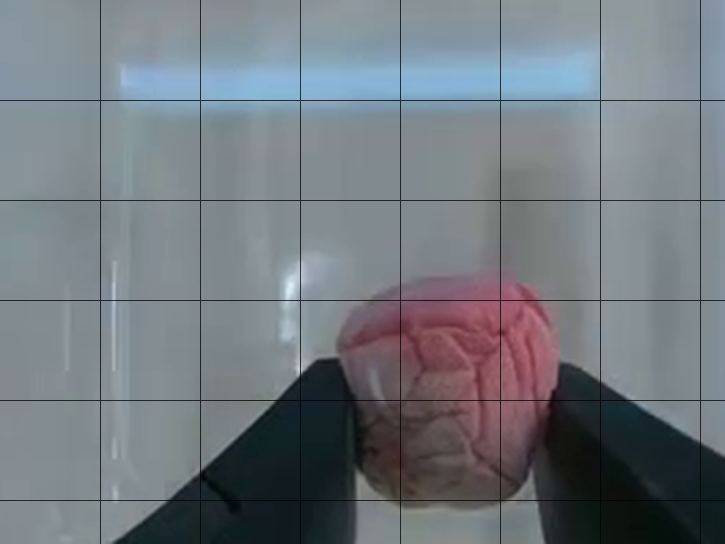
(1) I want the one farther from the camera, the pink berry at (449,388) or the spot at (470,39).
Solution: the spot at (470,39)
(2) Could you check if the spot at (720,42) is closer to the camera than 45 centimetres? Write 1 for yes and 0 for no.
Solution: 1
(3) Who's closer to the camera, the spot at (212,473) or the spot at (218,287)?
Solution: the spot at (212,473)
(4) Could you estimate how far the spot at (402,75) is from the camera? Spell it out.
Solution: twenty-three centimetres
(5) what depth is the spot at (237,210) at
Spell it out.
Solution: twenty-three centimetres
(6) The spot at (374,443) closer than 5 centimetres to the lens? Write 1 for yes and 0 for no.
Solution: 0
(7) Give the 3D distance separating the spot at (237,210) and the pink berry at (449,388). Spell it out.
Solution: fourteen centimetres
